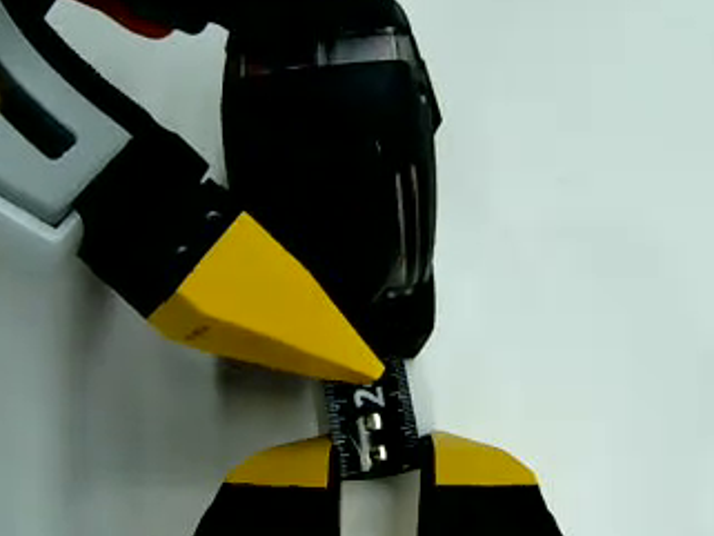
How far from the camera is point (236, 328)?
3.32 inches

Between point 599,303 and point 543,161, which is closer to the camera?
point 599,303

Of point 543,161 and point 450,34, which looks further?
point 450,34

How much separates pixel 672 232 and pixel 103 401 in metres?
0.210

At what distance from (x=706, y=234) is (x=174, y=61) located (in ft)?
0.814

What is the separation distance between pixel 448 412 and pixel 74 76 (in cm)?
12.7

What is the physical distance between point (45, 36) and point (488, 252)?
13.9cm

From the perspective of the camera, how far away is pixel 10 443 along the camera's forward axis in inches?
5.13

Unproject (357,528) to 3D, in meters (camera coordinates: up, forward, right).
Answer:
(-0.074, 0.120, -0.001)

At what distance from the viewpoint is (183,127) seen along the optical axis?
183 millimetres

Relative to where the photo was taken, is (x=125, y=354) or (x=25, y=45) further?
(x=125, y=354)

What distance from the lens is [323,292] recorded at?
96mm

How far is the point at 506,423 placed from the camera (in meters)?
0.129

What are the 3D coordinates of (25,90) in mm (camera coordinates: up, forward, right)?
(29, 66, -61)

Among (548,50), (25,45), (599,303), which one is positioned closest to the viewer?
(25,45)

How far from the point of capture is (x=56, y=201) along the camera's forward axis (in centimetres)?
6.6

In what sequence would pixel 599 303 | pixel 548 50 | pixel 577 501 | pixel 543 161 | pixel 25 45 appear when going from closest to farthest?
pixel 25 45 → pixel 577 501 → pixel 599 303 → pixel 543 161 → pixel 548 50

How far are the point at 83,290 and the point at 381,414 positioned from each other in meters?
0.116

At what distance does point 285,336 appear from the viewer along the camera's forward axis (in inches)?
3.53

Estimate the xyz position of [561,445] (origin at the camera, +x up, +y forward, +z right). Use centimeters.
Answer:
(-5.5, 12.4, 5.9)

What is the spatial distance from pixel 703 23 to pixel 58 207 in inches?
12.59

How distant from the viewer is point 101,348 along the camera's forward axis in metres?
0.145

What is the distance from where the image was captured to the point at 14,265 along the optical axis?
160 mm
